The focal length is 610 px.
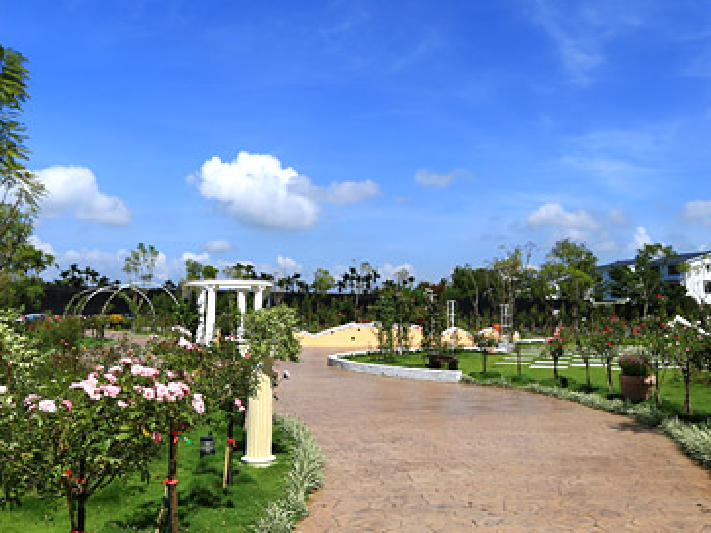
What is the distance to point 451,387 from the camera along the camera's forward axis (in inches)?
673

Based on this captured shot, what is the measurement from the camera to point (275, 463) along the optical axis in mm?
8158

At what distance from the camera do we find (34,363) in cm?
338

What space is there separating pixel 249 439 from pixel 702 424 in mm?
7195

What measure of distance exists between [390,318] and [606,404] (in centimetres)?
1322

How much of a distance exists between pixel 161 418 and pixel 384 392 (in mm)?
11599

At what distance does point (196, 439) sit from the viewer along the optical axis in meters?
9.74

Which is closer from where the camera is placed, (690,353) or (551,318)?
(690,353)

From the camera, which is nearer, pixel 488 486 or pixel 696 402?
pixel 488 486

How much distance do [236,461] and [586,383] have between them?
1016 centimetres

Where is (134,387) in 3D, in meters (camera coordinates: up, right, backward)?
(-0.89, -1.59, -4.58)

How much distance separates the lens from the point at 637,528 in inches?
218

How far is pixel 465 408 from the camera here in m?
13.0

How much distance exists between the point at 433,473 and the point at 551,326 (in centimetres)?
2965

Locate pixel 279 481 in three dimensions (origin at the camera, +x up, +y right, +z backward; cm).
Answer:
(-259, -89, -730)

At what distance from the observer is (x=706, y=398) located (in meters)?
12.6

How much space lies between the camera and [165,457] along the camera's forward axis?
28.5ft

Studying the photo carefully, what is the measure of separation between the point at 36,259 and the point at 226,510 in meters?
34.6

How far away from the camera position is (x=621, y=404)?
1195cm

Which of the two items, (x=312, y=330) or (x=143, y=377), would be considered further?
(x=312, y=330)

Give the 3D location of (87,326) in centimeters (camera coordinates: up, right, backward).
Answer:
(-195, -830, -2000)

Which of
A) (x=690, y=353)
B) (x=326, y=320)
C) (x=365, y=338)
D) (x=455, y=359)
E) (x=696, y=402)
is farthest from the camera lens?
(x=326, y=320)

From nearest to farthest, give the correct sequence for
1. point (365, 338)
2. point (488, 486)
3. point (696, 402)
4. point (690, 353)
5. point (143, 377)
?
point (143, 377) < point (488, 486) < point (690, 353) < point (696, 402) < point (365, 338)
